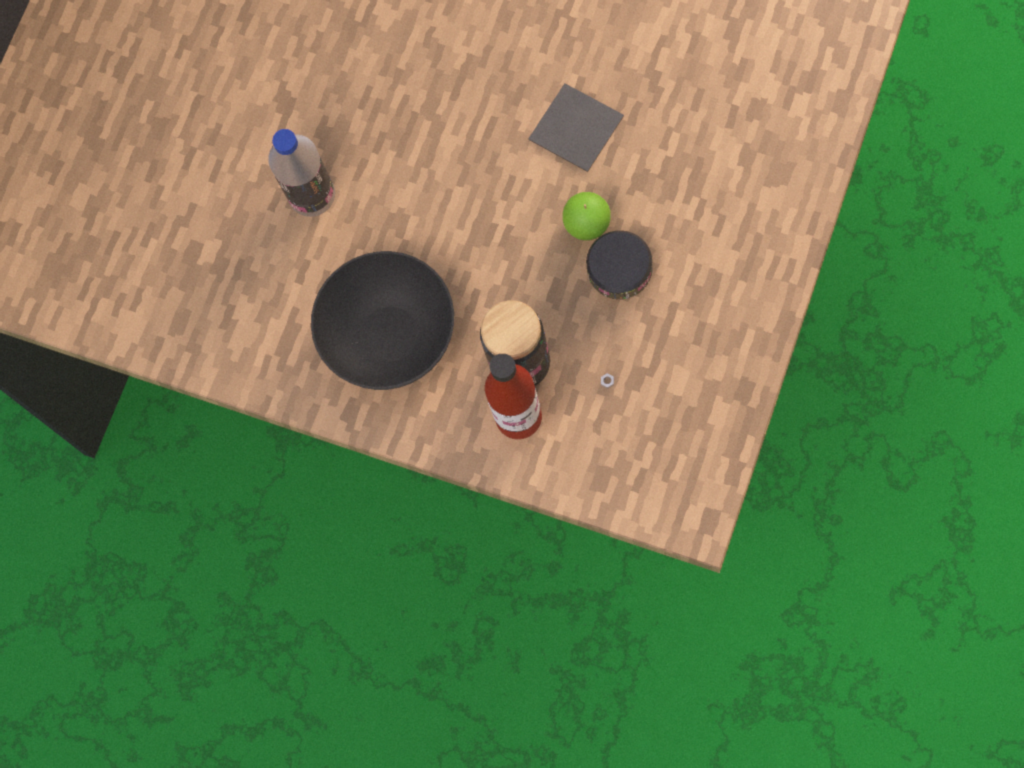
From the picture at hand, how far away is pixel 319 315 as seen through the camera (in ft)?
7.84

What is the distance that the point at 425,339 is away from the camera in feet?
7.92

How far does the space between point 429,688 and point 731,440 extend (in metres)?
1.05

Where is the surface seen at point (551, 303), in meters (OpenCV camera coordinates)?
(0.051, -0.105, 2.420)

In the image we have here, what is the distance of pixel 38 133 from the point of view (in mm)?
2550

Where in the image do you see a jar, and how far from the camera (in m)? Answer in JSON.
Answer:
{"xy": [516, 337], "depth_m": 2.257}

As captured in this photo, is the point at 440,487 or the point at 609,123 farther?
the point at 440,487

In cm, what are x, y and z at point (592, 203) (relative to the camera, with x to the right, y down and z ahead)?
(10.3, -23.2, 239.2)

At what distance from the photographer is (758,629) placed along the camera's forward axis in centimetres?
318.0

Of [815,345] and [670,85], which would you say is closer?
[670,85]

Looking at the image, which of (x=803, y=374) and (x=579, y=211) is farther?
(x=803, y=374)

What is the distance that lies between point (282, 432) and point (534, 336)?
118.8 centimetres

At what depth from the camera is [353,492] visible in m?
3.31

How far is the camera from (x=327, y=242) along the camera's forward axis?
8.103 ft

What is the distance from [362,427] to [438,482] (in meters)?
0.91

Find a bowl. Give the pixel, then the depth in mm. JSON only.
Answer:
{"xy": [382, 320], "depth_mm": 2429}

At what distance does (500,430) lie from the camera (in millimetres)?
2369

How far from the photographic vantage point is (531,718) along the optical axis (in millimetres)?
3171

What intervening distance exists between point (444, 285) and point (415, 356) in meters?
0.11
